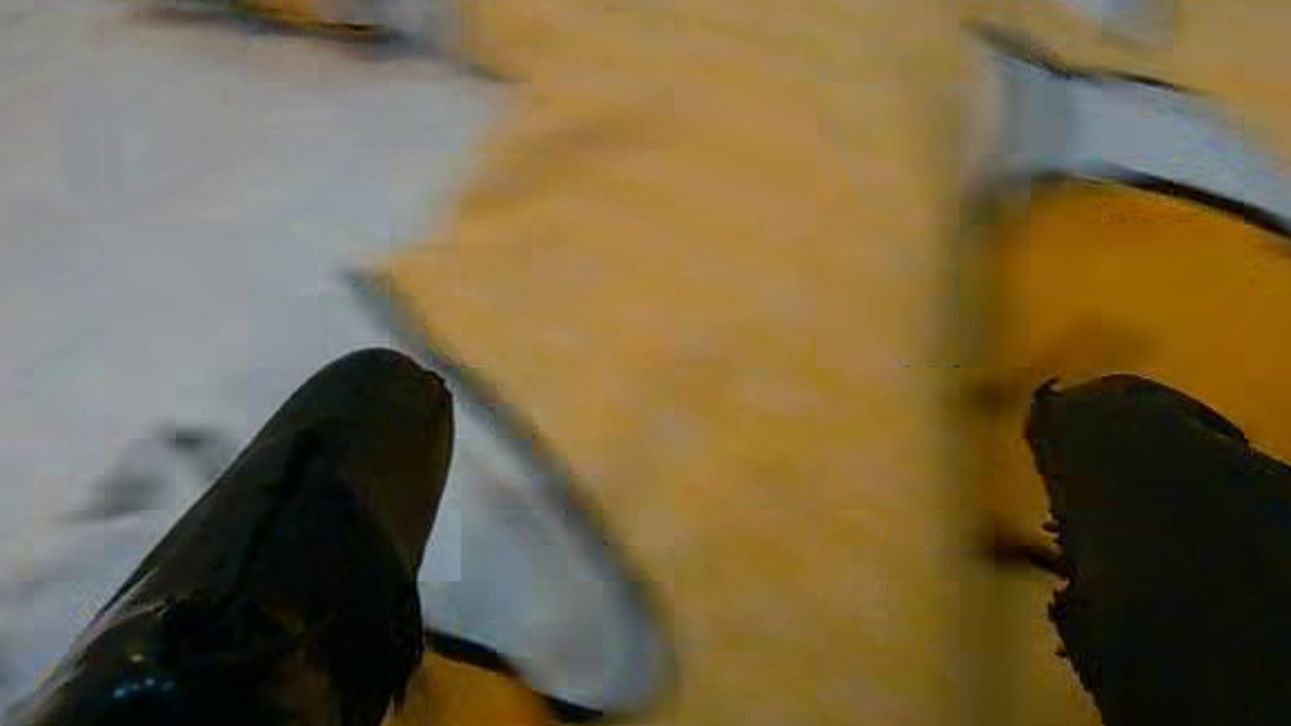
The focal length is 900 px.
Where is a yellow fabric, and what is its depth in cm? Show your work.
Location: (691, 270)
Edge pixels: (420, 323), (941, 333)
Span in pixels = √((941 - 420)² + (333 - 323)²) = 521 px
Actual span ≈ 14.7 cm
Depth = focal length × actual span / span in pixels = 900 × 14.7 / 521 = 25.4 cm
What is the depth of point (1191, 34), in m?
0.29
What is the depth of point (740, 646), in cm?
19.9
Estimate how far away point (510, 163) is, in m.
0.29
